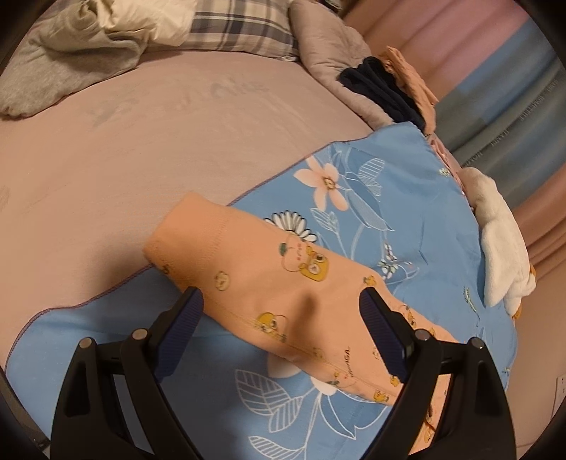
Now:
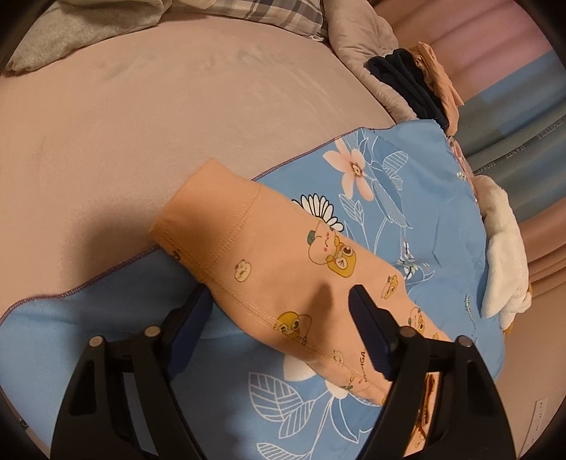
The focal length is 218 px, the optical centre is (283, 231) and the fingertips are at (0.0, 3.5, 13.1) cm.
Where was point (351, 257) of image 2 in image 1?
[323, 263]
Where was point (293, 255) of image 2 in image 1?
[267, 265]
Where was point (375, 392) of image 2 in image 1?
[363, 387]
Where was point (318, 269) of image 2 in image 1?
[292, 276]
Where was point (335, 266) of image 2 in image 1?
[308, 272]
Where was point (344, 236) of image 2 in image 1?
[317, 246]
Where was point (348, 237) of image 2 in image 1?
[321, 246]
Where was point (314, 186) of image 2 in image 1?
[285, 204]
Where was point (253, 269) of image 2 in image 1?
[231, 279]
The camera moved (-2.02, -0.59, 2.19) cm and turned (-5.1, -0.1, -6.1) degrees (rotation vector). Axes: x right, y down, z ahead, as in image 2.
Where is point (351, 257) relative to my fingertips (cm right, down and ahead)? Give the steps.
Match in image 1: (323, 263)
Lens distortion: small
With the camera's turn undone = (323, 263) rotated by (5.1, 0.1, 6.1) degrees = (320, 247)
Shift in x = 320 - 351 = -31 px
Pixels from centre = 320 - 283 = 37 px
Depth = (focal length · move right - pixels from centre · move ahead) / shift = (218 · (-2.02) - 37 · 2.19) / (-31) = (-440.36 - 81.03) / (-31) = -521.39 / (-31) = 16.8 cm
Right of the camera ≈ 5.4 cm
Down from the camera ≈ 2.0 cm
From the fingertips = (right, down, depth) - fingertips = (5.4, 2.0, 16.8) - (0.0, 3.5, 13.1) = (5.4, -1.5, 3.7) cm
Between the fingers? no
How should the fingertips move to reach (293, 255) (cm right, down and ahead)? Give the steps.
Match in image 1: (267, 265)
Lens distortion: small
With the camera's turn undone = (267, 265) rotated by (5.1, 0.1, 6.1) degrees = (265, 244)
Shift in x = 265 - 293 = -28 px
Pixels from centre = 265 - 283 = -18 px
Depth = (focal length · move right - pixels from centre · move ahead) / shift = (218 · (-2.02) - (-18) · 2.19) / (-28) = (-440.36 - (-39.42)) / (-28) = -400.94 / (-28) = 14.3 cm
Right of the camera = (x - centre x) · depth / focal length = (293 - 283) · 14.3 / 218 = 0.7 cm
Down from the camera = (y - centre y) · depth / focal length = (255 - 231) · 14.3 / 218 = 1.6 cm
From the fingertips = (right, down, depth) - fingertips = (0.7, 1.6, 14.3) - (0.0, 3.5, 13.1) = (0.7, -1.9, 1.2) cm
Between the fingers? no
